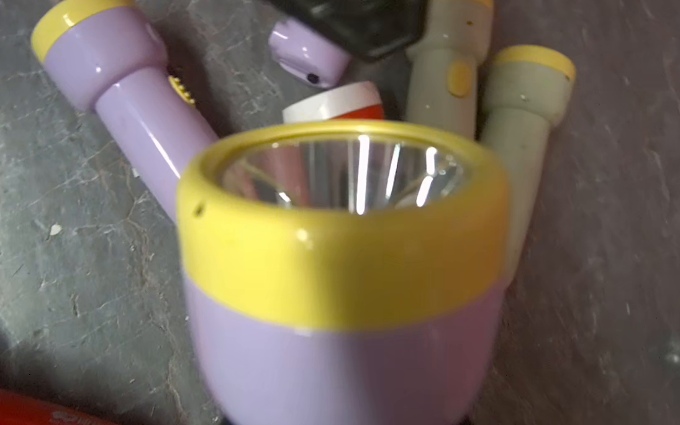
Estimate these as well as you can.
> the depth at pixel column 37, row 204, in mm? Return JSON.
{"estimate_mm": 190}
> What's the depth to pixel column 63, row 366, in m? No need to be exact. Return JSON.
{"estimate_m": 0.19}
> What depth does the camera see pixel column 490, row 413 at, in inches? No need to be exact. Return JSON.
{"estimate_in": 10}
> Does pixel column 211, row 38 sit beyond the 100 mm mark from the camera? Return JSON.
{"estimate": true}
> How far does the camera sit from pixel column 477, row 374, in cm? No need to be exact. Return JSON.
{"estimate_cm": 7}
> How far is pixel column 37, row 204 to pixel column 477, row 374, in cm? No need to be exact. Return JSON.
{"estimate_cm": 20}
